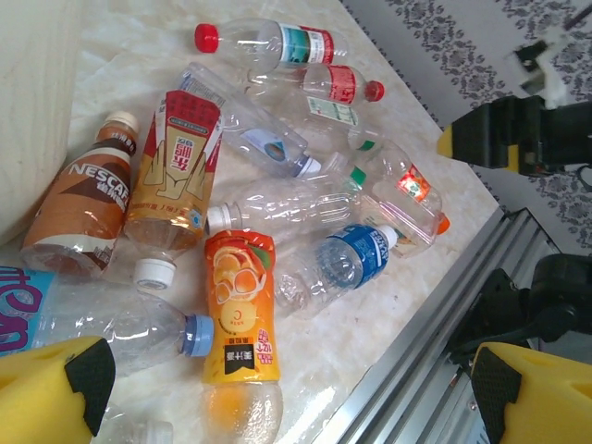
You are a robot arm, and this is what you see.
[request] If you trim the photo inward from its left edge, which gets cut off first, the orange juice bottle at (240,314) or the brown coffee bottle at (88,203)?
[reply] the brown coffee bottle
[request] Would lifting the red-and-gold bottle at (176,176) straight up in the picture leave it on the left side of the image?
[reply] yes
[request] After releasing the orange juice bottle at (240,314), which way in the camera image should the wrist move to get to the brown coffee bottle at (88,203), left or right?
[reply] left
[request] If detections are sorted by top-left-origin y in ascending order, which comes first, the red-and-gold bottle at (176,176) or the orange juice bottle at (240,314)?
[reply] the red-and-gold bottle
